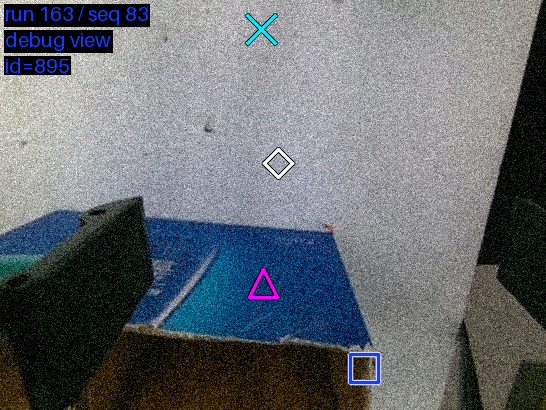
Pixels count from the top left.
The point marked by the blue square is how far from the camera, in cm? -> About 18.9 cm.
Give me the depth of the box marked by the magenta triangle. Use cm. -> About 23.1 cm.
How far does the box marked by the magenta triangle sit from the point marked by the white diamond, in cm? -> About 12.2 cm.
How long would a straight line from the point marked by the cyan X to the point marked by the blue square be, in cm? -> About 25.0 cm.
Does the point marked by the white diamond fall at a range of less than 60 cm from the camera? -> Yes.
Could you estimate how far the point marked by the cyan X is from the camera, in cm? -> About 29.1 cm.
